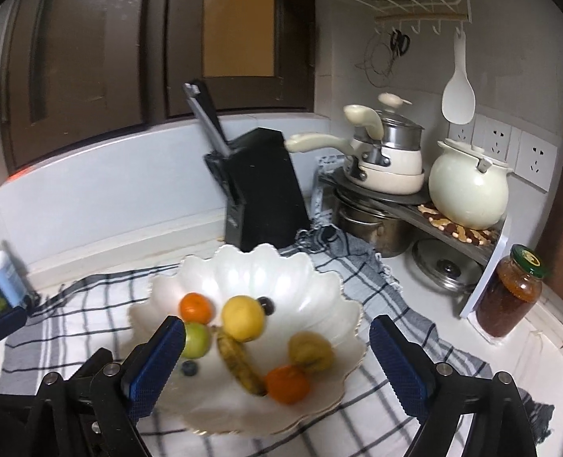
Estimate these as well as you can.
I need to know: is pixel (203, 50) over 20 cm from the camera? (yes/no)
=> Yes
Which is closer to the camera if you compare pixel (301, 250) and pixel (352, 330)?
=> Pixel (352, 330)
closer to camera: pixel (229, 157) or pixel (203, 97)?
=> Pixel (203, 97)
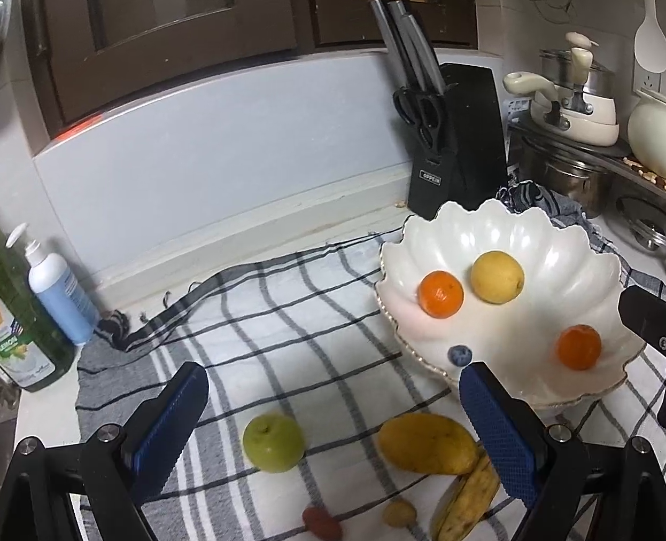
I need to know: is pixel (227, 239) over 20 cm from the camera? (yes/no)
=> Yes
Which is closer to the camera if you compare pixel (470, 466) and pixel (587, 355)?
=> Pixel (470, 466)
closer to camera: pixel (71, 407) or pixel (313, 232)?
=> Pixel (71, 407)
